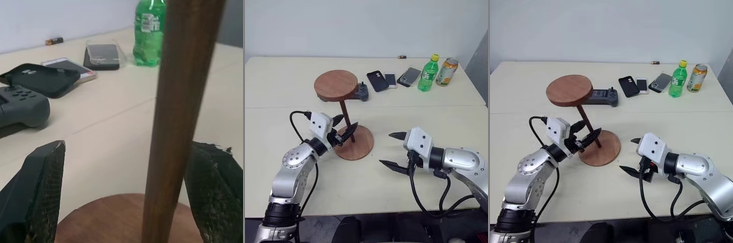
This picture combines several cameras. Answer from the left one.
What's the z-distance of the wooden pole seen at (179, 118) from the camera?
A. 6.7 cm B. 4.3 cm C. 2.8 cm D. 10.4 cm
A
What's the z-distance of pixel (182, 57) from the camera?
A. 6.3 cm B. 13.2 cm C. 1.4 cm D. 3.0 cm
A
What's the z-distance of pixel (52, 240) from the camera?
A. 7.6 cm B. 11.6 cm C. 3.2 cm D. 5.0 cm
A
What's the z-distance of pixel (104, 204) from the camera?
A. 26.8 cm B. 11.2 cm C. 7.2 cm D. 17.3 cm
D
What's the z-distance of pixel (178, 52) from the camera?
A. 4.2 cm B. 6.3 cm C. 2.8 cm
B
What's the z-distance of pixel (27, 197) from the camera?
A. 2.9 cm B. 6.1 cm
B
